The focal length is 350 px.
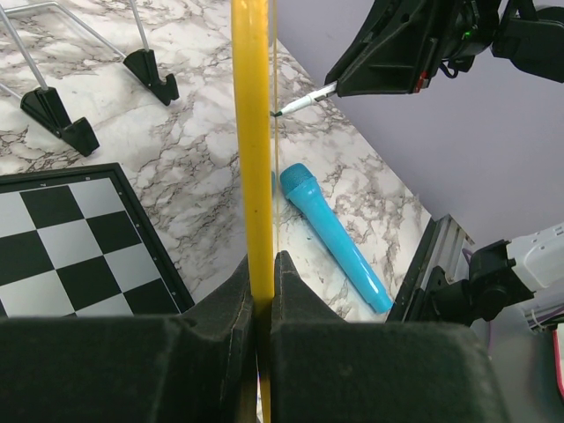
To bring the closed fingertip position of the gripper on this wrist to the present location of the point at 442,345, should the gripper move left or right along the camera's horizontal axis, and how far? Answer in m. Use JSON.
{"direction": "right", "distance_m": 0.022}

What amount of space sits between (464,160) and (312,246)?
0.461 m

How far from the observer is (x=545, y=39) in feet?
1.081

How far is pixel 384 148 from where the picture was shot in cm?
80.8

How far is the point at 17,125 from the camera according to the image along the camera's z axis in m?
0.318

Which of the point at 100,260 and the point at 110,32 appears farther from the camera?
the point at 110,32

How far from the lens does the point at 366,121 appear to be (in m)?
0.802

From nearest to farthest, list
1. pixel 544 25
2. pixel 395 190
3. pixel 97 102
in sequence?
1. pixel 544 25
2. pixel 97 102
3. pixel 395 190

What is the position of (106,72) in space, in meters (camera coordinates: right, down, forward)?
(-0.217, -0.174, 0.417)

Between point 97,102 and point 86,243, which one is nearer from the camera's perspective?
point 86,243

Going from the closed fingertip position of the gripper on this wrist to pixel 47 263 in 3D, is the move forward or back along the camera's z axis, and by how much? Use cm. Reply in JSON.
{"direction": "forward", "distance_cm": 10.6}

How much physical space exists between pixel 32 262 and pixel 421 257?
589 mm

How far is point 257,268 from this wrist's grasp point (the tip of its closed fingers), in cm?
6.1

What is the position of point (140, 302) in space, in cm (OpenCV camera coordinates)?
(-11.8, 7.1, 28.1)

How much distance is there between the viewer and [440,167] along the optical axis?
0.764m

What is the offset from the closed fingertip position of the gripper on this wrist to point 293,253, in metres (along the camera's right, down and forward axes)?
(0.017, 0.029, 0.293)

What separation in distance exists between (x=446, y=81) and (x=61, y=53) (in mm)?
657

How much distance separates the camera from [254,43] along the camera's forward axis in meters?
0.063

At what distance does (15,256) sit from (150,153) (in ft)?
0.600

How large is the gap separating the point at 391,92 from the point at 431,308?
1.184 feet

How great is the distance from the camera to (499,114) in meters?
0.665

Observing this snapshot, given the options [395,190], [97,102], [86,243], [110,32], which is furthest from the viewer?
[395,190]

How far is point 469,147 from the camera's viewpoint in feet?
2.354

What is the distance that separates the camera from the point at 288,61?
0.751 m

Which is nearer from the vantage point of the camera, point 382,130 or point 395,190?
point 395,190

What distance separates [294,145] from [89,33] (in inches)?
12.78

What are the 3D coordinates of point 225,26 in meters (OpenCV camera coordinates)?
(-0.114, -0.363, 0.659)
